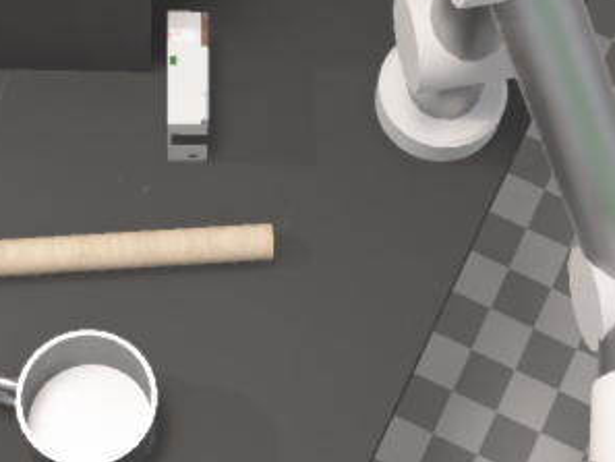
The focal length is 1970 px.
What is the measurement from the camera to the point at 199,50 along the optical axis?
135.4cm

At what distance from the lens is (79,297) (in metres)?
1.362

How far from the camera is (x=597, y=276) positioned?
4.137 ft

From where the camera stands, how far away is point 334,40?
144.0 centimetres

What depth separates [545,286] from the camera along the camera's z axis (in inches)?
80.03

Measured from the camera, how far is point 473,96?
135.9cm

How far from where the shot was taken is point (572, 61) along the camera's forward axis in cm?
116.1
